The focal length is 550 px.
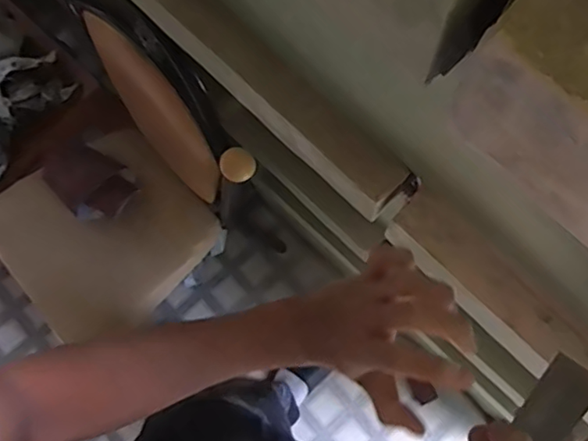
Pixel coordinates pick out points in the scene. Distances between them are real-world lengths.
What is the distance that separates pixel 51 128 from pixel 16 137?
64mm

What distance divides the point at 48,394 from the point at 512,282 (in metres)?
0.35

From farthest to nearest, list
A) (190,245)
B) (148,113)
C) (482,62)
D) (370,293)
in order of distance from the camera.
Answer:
(190,245) → (148,113) → (370,293) → (482,62)

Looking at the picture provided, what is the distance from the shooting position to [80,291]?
106.6 centimetres

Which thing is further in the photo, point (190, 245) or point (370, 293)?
point (190, 245)

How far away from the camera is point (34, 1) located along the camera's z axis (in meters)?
1.67

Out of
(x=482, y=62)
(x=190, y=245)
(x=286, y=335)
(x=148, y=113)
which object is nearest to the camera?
(x=482, y=62)

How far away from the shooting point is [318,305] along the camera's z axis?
15.87 inches

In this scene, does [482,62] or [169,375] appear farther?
[169,375]

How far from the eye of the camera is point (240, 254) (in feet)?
4.96

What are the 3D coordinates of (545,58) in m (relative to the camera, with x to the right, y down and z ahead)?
(0.078, -0.050, 0.160)

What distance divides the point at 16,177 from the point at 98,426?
2.799ft

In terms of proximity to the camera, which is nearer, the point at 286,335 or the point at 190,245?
the point at 286,335

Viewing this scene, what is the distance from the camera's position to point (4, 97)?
3.591 feet

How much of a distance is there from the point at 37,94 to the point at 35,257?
321 mm

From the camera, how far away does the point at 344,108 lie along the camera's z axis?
1.428 feet

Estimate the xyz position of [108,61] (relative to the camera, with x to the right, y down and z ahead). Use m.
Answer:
(-0.282, -0.249, 0.886)

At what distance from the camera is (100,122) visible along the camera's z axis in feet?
3.81

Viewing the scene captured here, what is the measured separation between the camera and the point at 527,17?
16.3 centimetres

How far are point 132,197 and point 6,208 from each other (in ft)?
0.76

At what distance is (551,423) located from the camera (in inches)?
14.11

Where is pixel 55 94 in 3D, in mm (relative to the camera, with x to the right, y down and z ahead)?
(-466, -251, 1145)

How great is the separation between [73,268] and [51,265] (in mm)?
35
